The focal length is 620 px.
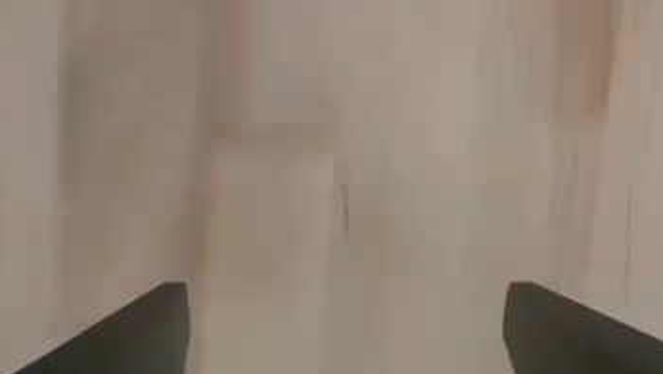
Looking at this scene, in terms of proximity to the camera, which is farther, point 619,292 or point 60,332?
point 619,292

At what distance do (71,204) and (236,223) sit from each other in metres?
0.056

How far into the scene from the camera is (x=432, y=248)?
21.8 cm

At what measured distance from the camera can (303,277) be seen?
0.213m

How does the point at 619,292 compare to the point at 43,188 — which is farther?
the point at 619,292

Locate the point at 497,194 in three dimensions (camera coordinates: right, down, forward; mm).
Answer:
(57, 3, 220)

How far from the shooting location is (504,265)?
221 mm

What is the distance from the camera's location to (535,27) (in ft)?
0.717

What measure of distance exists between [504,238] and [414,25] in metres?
0.080

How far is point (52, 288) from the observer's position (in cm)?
20.4

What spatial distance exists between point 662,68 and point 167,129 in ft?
0.568

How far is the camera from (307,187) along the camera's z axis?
21.2 cm

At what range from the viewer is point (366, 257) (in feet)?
0.707

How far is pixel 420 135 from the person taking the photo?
0.708 ft

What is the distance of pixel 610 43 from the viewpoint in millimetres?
222

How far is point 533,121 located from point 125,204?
0.143 meters

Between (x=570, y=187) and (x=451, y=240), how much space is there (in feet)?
0.151

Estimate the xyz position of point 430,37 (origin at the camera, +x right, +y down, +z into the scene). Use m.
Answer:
(0.033, -0.051, 0.215)

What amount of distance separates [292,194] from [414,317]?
0.199 feet

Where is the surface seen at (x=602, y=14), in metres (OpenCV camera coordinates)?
(0.094, -0.060, 0.221)
